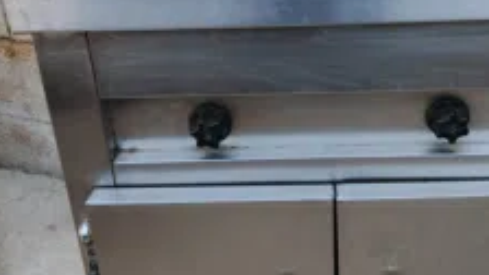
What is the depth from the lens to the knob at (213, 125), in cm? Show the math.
Opposite edges: (211, 100), (211, 149)
Actual span across the line of sight ≈ 7.7 cm
Span in pixels = 149 - 100 = 49 px
Focal length ≈ 680 px
Distance = focal length * actual span / span in pixels = 680 * 7.7 / 49 = 106.9 cm
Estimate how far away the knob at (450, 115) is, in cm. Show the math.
Opposite edges: (449, 93), (449, 144)
Actual span across the line of sight ≈ 7.9 cm
Span in pixels = 144 - 93 = 51 px
Distance = focal length * actual span / span in pixels = 680 * 7.9 / 51 = 105.3 cm
